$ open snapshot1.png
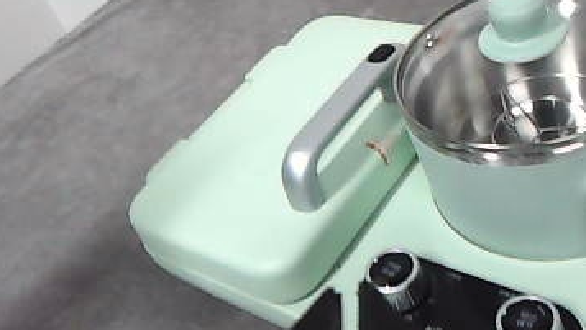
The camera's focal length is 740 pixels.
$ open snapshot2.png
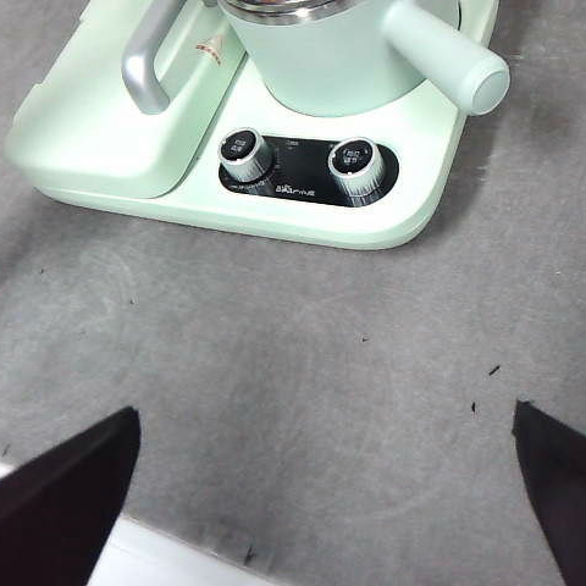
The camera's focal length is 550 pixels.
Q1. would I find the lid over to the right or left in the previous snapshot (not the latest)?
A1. right

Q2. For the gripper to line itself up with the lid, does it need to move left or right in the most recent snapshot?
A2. left

